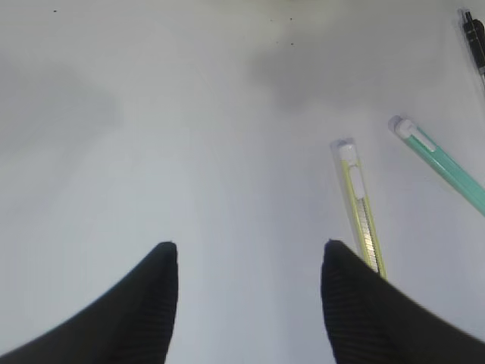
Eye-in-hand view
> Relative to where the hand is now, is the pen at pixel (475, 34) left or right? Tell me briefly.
Should be right.
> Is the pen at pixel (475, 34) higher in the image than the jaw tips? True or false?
True.
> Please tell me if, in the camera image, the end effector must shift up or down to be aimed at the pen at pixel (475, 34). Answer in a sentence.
It's up.
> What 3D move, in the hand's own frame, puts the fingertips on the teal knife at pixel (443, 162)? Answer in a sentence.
Move 0.174 meters right, 0.041 meters down and 0.213 meters forward.
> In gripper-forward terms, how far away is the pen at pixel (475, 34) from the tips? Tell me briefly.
0.258 meters from the fingertips.
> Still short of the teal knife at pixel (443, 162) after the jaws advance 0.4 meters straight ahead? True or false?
false
